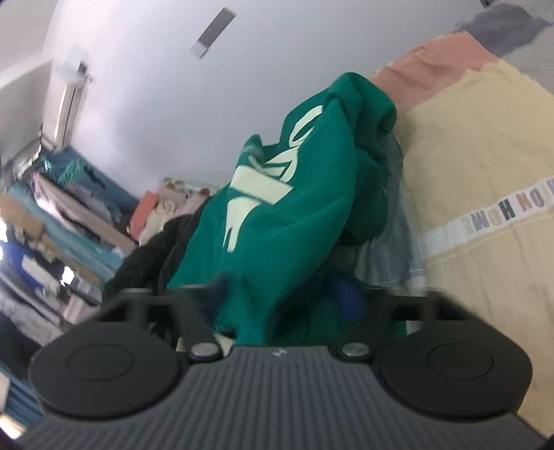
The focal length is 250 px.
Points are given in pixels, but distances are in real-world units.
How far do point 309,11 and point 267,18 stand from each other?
234 mm

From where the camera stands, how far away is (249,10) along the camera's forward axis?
1.097 m

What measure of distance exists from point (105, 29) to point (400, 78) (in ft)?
6.202

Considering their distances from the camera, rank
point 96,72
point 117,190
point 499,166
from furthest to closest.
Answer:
point 117,190
point 96,72
point 499,166

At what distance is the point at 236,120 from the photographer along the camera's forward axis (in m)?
1.600

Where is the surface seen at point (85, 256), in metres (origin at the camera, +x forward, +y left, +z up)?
(1.243, 1.200, -0.250)

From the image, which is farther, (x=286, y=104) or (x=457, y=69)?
(x=286, y=104)

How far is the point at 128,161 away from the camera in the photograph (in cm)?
189.3

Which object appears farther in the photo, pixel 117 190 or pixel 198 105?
pixel 117 190

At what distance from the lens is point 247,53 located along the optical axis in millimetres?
1285

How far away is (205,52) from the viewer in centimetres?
128.6

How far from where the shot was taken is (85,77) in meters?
1.332

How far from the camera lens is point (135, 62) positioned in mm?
1312

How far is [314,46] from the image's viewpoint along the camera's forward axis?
122.3 centimetres

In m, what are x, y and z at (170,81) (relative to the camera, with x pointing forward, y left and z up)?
(1.417, 0.720, 0.877)

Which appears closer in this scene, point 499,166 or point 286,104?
point 499,166

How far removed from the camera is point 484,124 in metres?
0.231

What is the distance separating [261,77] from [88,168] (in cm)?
147.4

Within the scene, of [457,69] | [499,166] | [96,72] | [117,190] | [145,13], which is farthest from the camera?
[117,190]

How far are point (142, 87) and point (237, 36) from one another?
2.481ft

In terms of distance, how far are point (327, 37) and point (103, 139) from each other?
1.876 m

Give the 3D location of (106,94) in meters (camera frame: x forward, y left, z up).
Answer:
(1.459, 1.305, 0.909)

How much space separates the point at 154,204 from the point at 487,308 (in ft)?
7.120
